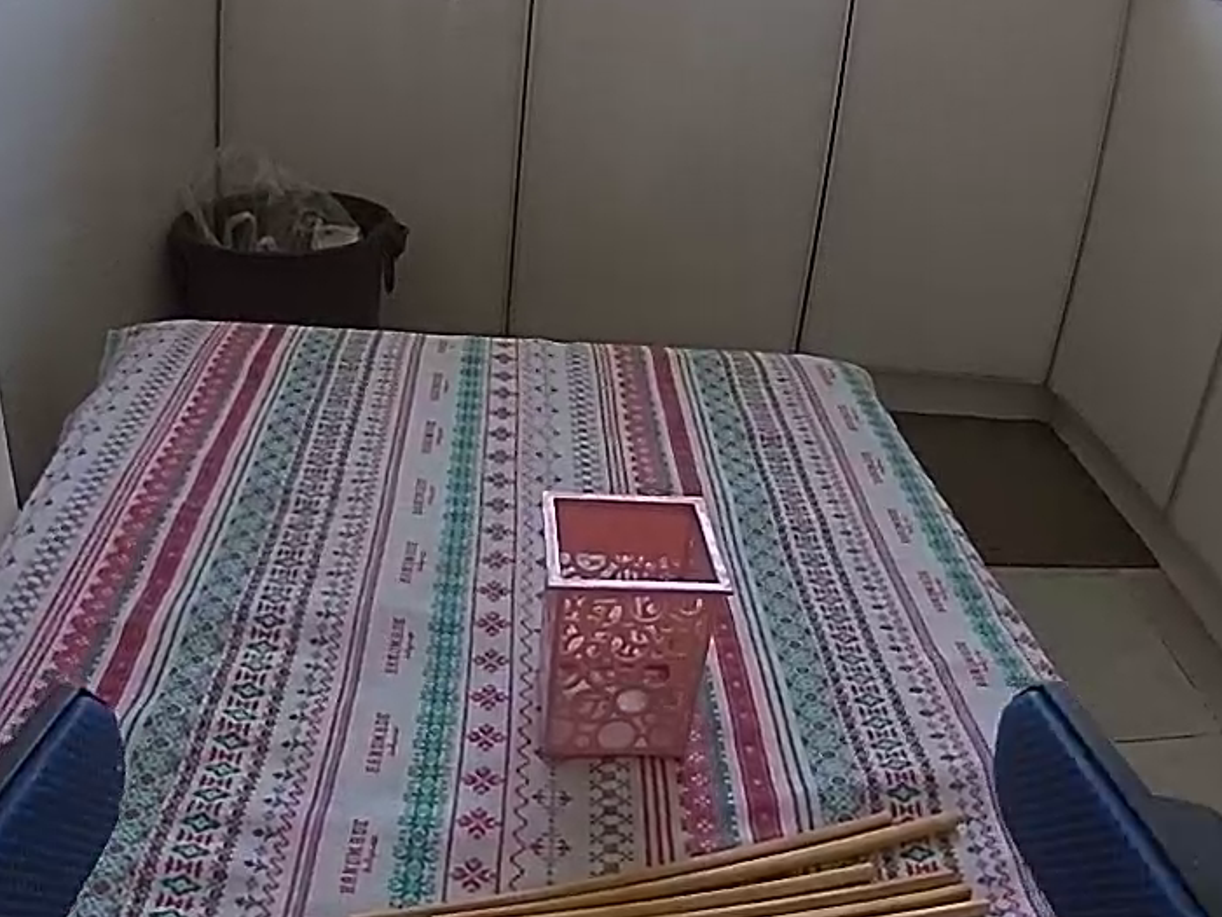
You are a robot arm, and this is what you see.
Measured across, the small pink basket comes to 2.9 inches.
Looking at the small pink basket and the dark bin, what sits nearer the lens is the small pink basket.
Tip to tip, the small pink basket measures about 4.9 inches.
